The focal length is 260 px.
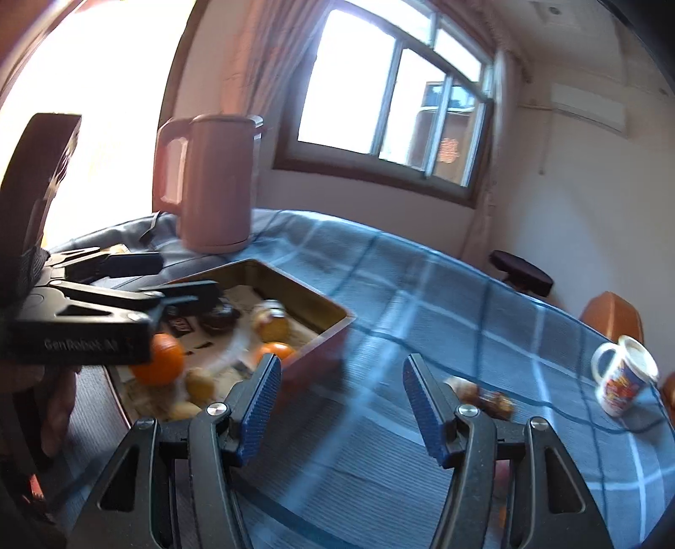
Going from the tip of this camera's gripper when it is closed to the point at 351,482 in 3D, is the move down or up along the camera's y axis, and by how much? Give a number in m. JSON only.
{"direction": "down", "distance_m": 0.087}

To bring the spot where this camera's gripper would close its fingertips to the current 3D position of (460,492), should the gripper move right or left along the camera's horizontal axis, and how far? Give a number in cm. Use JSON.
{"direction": "right", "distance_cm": 2.7}

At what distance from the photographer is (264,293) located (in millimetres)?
298

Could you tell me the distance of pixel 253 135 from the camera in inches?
13.65

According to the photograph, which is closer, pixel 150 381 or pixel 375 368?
pixel 150 381

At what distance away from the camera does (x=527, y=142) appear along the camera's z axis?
1.666 m

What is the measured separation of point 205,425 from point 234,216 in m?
0.389

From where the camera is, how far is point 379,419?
0.603 feet

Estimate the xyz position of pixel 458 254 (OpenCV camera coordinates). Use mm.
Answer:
(1118, -345, 2262)

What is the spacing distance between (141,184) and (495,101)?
8.495 feet

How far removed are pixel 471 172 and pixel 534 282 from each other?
1.071 m

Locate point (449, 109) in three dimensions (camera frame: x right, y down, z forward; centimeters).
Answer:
(84.3, -139.7, 150.0)

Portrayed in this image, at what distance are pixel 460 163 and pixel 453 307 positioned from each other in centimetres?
210.4

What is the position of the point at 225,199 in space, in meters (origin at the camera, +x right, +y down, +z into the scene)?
(-0.184, -0.147, 0.368)

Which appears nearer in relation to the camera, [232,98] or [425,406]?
[425,406]

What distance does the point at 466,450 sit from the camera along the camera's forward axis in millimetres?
55

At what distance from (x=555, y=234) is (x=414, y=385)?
8.231 feet

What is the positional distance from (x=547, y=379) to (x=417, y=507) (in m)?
0.268

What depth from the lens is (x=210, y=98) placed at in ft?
2.408

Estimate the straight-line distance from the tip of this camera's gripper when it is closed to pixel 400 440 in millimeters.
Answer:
98

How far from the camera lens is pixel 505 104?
142.5 cm

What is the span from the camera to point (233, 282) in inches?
11.09

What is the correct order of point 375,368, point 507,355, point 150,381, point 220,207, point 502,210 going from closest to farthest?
point 150,381
point 375,368
point 507,355
point 220,207
point 502,210

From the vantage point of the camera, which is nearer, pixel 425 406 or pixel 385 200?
pixel 425 406

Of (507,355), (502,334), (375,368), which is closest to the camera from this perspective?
(375,368)

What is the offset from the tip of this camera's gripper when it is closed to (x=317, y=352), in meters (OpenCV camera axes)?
(-0.018, 0.009, 0.060)

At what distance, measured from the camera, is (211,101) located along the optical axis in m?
0.743
